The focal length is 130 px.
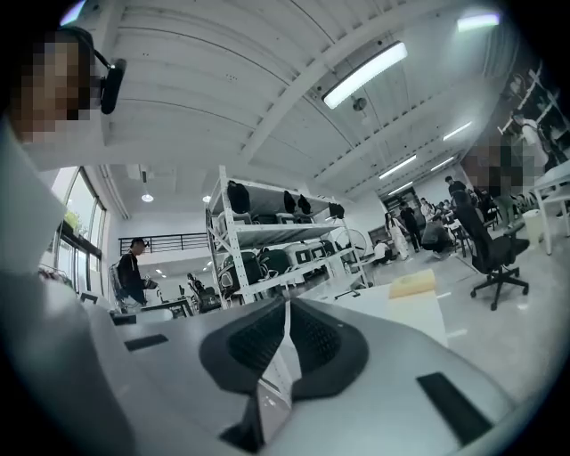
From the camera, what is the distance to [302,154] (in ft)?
7.794

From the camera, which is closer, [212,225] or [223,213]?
[223,213]

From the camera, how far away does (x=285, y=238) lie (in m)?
1.803

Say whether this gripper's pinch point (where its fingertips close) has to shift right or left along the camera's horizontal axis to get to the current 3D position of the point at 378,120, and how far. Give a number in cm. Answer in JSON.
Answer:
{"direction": "right", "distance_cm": 172.2}

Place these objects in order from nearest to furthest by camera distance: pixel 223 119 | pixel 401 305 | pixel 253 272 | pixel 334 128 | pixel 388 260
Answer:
pixel 401 305
pixel 253 272
pixel 223 119
pixel 334 128
pixel 388 260

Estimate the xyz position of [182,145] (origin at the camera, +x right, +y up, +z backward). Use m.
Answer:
(-1.418, 1.157, -1.361)

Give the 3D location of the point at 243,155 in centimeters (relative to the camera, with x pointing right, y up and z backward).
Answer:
(-68.5, 119.1, -189.7)

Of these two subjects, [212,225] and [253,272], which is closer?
[253,272]

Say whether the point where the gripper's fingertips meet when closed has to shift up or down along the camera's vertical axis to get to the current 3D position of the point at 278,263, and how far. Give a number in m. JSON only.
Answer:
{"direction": "down", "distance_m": 0.244}

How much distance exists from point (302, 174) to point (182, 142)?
7.963 ft

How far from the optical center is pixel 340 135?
6.875 ft

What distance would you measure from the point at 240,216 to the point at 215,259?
506 mm

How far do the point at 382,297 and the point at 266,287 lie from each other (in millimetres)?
695

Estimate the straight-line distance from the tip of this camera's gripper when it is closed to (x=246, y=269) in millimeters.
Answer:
997

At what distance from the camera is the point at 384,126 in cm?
192.9

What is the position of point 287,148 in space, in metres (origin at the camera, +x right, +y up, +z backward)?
(-0.001, 1.440, -2.120)

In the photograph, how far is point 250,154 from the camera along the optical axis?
5.957ft

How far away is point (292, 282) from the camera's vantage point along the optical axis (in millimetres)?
4630

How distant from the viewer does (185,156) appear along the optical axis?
1.538 metres

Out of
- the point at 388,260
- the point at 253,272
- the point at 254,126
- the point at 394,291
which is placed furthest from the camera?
the point at 388,260

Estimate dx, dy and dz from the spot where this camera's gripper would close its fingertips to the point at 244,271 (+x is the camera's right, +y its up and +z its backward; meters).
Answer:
(-0.263, -0.199, -0.703)

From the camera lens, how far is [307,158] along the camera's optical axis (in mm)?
2508

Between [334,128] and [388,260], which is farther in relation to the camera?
[388,260]

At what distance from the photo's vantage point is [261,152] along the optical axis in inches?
80.89

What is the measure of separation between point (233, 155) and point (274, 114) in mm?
914

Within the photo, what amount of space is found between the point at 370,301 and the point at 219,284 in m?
1.187

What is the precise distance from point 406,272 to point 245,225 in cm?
345.9
